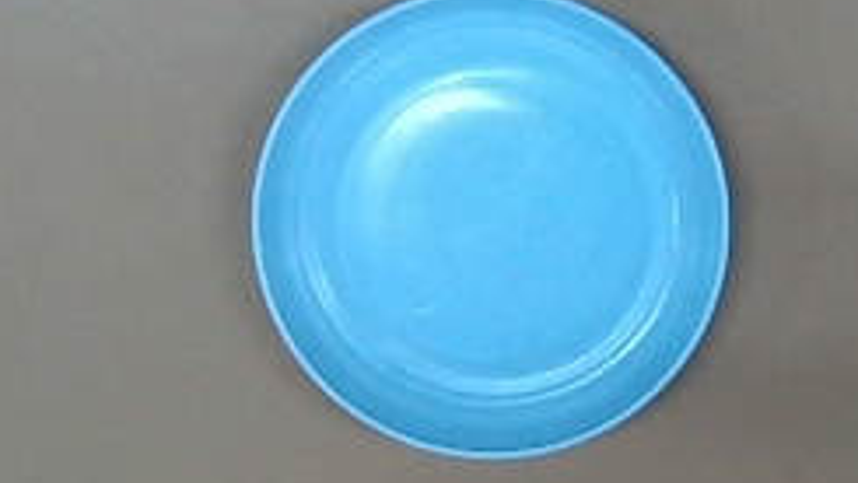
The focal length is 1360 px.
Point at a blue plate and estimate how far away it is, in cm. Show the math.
Pixel: (488, 208)
Edge pixels: (253, 222), (726, 222)
Span in pixels = 726 - 253 = 473 px
Real span ≈ 19.8 cm
Depth = focal length * real span / span in pixels = 1360 * 19.8 / 473 = 56.9 cm
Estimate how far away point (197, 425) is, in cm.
60.7
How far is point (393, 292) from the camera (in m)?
0.591
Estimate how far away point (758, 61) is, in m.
0.581
